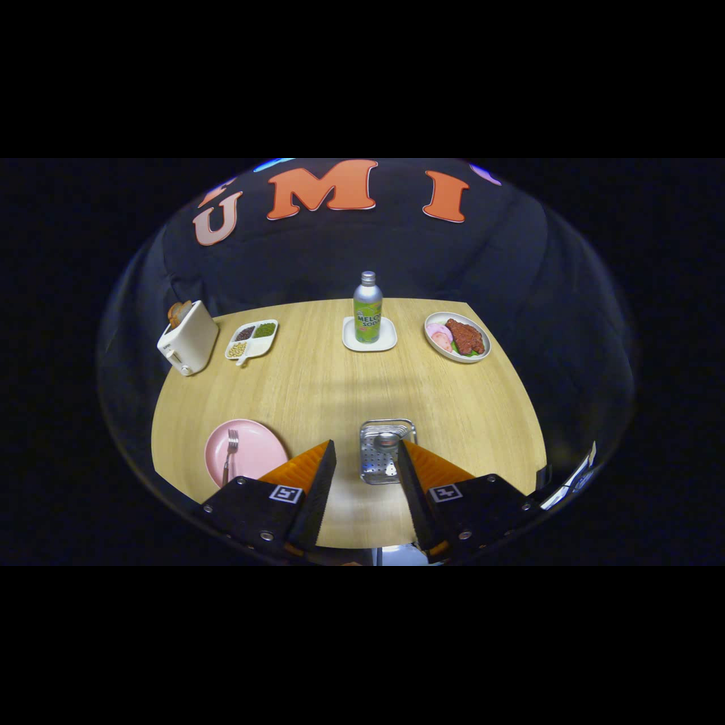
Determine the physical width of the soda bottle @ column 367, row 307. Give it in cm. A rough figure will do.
approximately 6cm
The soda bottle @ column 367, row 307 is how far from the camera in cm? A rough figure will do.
approximately 35cm
